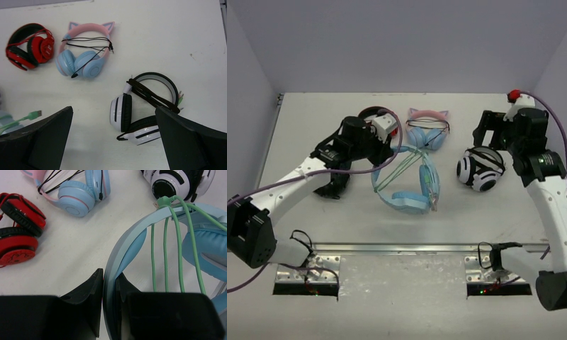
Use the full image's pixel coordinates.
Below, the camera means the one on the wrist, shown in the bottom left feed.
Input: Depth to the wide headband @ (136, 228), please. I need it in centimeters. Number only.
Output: 11.9
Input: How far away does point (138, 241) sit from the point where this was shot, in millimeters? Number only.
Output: 123
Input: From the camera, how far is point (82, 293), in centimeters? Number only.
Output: 8.2
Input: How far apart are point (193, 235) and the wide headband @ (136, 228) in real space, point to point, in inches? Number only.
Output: 2.8
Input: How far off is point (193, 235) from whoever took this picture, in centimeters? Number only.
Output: 14.7
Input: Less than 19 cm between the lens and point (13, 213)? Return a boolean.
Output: False
